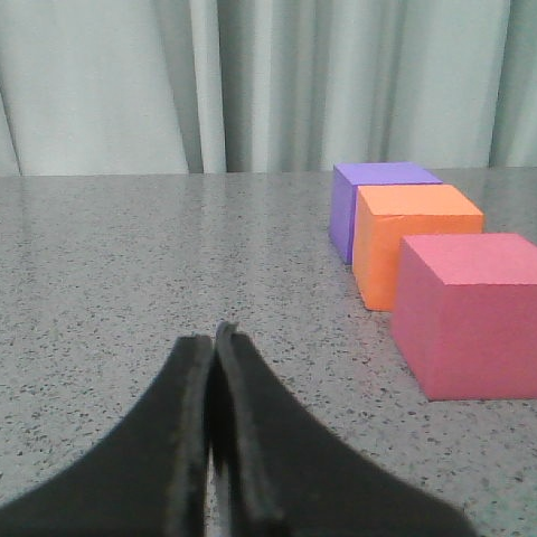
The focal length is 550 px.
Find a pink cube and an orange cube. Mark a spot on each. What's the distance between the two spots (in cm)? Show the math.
Pink cube: pixel (480, 319), depth ~ 23.3 cm
Orange cube: pixel (393, 212), depth ~ 30.9 cm
Gap across the image ~ 5.1 cm
Depth gap = 30.9 - 23.3 = 7.6 cm
Total distance = sqrt(gap across the image**2 + depth gap**2) = sqrt(5.1**2 + 7.6**2) = 9.2 cm
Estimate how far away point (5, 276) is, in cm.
38.2
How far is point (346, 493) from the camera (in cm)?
6.3
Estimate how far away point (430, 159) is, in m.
0.650
